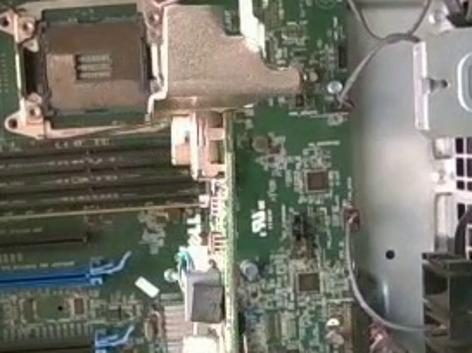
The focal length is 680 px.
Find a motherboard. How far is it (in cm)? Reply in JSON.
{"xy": [92, 151], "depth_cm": 38.2}
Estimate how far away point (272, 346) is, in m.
0.399
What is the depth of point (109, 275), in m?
0.392
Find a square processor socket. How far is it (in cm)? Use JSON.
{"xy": [97, 61], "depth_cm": 37.8}
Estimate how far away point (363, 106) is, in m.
0.402
